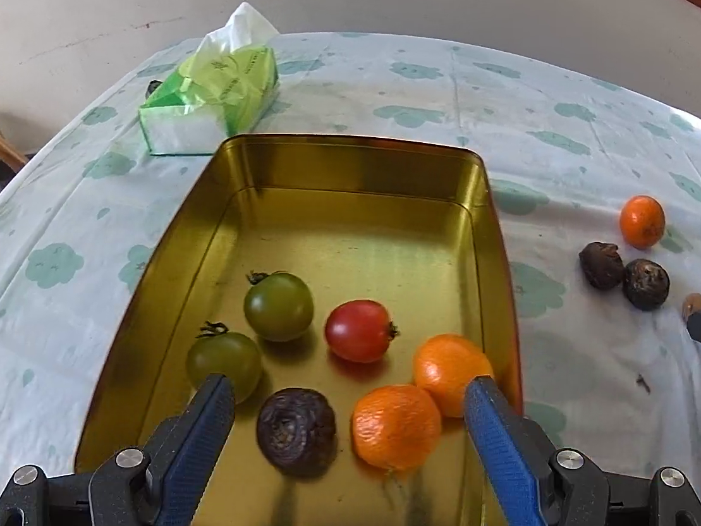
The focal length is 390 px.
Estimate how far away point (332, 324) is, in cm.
18.9
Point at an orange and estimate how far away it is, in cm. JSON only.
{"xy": [394, 423], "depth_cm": 14.7}
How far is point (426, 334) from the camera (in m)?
0.212
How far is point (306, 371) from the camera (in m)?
0.198
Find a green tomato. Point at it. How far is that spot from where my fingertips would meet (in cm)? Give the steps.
Where the fingertips would meet: at (347, 377), depth ≈ 13.1 cm
Green tomato: at (277, 300), depth ≈ 19.0 cm
Forward = object depth − fingertip depth = 19.0 − 13.1 = 5.9 cm
Right of the fingertips ≈ -3.5 cm
Down from the fingertips ≈ -2.3 cm
Total distance = √(forward² + right² + down²) = √(5.9² + (-3.5)² + (-2.3)²) = 7.2 cm
